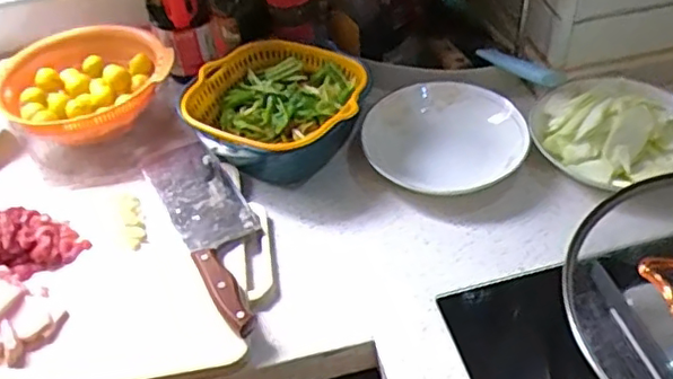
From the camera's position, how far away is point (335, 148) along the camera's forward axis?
0.828m

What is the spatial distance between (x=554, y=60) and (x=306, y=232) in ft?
1.262

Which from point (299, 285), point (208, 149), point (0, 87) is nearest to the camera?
point (299, 285)

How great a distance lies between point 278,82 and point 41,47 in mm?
324

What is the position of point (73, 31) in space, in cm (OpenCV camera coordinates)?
(-35.1, -21.2, 92.0)

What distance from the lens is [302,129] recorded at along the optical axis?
0.816 meters

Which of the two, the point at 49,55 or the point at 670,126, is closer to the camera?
the point at 670,126

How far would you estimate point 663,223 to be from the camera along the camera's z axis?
0.701m

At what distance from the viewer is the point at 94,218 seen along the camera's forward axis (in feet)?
2.556

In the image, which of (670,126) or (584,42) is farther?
(584,42)

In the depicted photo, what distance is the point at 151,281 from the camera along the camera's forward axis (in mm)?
723

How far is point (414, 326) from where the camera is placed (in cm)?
67.4

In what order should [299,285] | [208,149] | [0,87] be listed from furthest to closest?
1. [0,87]
2. [208,149]
3. [299,285]

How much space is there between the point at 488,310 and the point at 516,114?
515 mm

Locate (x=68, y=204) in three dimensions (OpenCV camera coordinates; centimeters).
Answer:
(-31.3, 1.8, 80.3)

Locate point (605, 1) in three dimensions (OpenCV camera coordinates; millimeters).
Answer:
(322, -225, 823)

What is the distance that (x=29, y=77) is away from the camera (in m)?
0.930

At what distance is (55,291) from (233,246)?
0.195m

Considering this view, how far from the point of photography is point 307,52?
867 millimetres

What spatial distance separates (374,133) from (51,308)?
0.409 meters

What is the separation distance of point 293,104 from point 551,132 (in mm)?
307

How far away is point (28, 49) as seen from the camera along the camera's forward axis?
0.880m

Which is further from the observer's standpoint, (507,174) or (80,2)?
(80,2)
